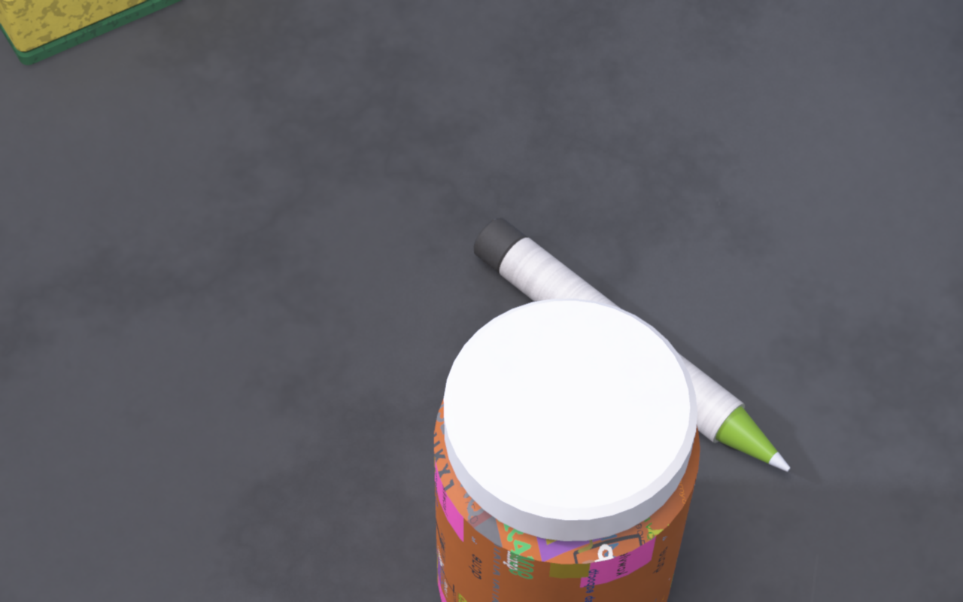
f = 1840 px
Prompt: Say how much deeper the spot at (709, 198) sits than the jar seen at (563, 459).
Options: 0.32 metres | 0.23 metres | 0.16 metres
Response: 0.16 metres

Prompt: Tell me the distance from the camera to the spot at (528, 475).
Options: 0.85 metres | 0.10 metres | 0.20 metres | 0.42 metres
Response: 0.42 metres

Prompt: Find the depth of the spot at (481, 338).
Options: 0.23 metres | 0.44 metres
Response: 0.44 metres

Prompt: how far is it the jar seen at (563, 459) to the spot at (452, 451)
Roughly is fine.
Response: 0.03 metres.

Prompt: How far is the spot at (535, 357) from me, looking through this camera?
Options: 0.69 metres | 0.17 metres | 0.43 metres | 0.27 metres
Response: 0.43 metres

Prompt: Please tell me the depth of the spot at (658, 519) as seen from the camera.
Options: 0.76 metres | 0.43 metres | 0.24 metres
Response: 0.43 metres

